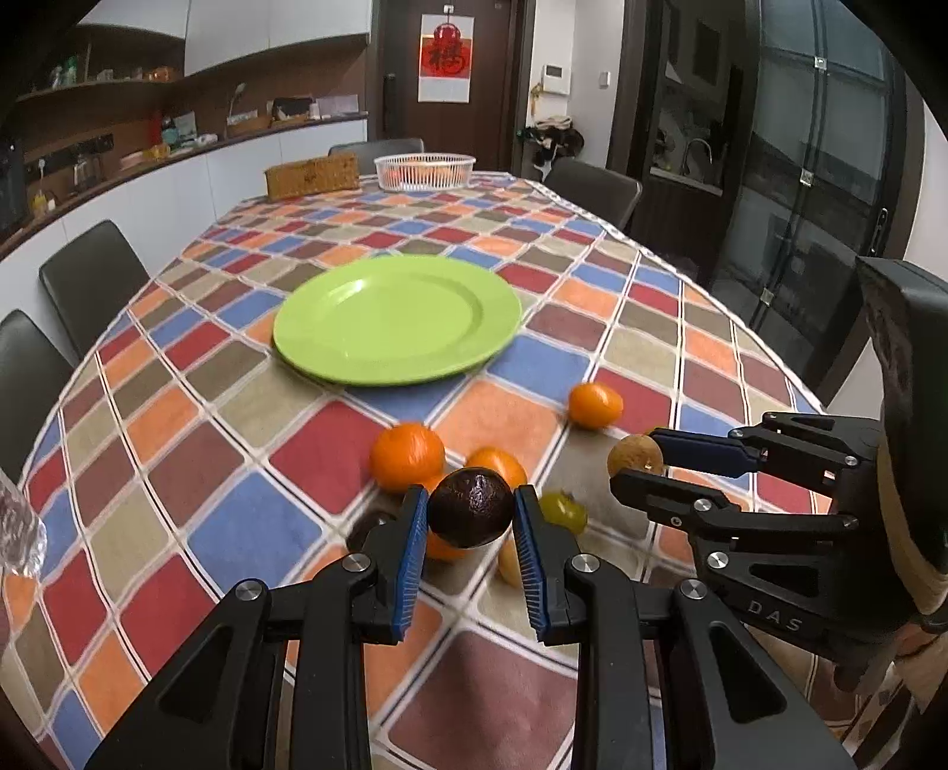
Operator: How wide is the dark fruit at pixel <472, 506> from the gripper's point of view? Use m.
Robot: Approx. 0.027 metres
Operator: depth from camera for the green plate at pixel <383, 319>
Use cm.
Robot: Approx. 31.3 centimetres
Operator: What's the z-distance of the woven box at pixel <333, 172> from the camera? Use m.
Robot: Approx. 0.759 metres
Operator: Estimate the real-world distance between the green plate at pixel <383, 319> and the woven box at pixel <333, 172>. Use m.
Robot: Approx. 0.739 metres
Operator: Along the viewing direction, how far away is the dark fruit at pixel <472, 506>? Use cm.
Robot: Approx. 11.0 centimetres
